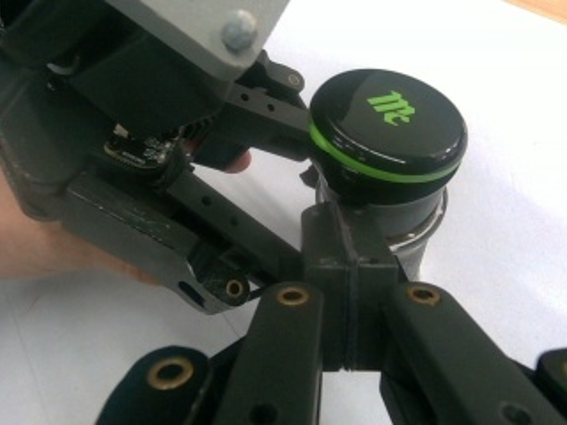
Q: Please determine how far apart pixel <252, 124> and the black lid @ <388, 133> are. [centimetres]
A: roughly 4.9 cm
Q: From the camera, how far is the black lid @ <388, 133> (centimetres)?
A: Approximately 9.3 cm.
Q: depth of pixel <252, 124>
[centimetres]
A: 12.6 cm or so.
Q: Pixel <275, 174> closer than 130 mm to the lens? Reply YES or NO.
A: NO
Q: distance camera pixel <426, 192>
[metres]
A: It's about 0.096 m away.
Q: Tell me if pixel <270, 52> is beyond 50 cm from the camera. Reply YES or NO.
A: NO
